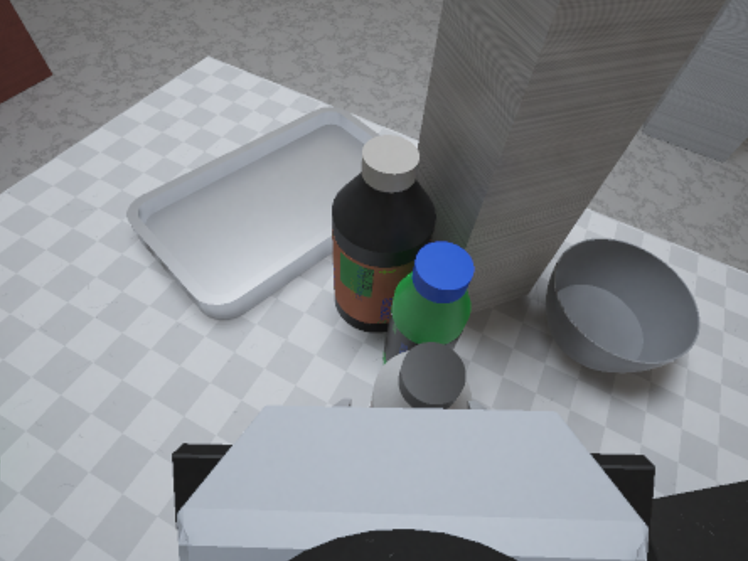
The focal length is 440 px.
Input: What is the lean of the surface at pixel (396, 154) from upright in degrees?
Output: 90
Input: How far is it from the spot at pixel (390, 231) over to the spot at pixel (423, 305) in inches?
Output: 1.8
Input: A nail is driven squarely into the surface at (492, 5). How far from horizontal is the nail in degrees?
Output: 0
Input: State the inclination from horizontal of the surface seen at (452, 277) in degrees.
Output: 0
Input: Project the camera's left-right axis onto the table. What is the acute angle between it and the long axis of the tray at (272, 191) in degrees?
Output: 44
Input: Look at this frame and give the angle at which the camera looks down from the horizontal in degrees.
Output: 57
